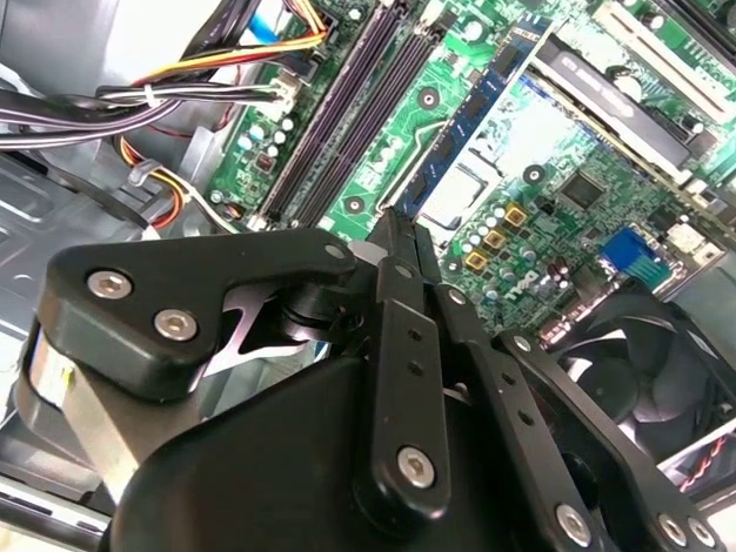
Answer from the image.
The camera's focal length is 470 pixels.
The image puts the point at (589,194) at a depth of 27 cm.
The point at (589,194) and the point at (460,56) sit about 11 cm from each other.
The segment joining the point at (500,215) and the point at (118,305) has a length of 24 cm.
